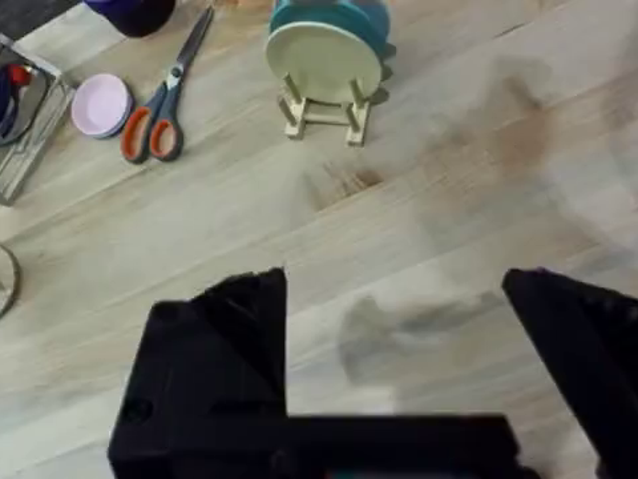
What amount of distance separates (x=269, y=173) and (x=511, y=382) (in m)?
0.314

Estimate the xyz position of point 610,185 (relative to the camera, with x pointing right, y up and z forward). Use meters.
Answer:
(0.262, 0.048, 0.455)

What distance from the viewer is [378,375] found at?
0.469 meters

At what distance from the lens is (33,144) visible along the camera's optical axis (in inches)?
23.57

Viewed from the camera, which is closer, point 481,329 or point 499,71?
point 481,329

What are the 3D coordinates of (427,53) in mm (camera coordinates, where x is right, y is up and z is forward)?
(112, 193, 516)

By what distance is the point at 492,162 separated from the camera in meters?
0.481

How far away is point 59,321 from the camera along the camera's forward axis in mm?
558

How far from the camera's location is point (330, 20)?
41.3cm

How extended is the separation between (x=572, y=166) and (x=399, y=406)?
0.274 m

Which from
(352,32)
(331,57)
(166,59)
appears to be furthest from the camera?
(166,59)

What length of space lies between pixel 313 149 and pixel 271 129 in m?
0.055

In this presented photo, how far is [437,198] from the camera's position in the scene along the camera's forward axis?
48.6 cm

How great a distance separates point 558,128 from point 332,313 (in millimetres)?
277

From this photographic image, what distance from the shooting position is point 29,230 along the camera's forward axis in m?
0.590

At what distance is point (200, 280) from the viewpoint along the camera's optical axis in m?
0.527

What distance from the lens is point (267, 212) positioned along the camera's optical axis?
20.60 inches

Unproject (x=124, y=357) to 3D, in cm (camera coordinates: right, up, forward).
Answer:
(-21.9, -13.3, 53.1)

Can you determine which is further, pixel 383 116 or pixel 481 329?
pixel 383 116

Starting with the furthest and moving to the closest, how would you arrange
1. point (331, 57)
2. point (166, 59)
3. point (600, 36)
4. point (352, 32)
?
point (166, 59) → point (600, 36) → point (331, 57) → point (352, 32)

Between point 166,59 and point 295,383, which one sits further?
point 166,59

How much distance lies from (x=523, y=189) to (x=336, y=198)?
6.98 inches

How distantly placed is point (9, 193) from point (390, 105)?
0.484m
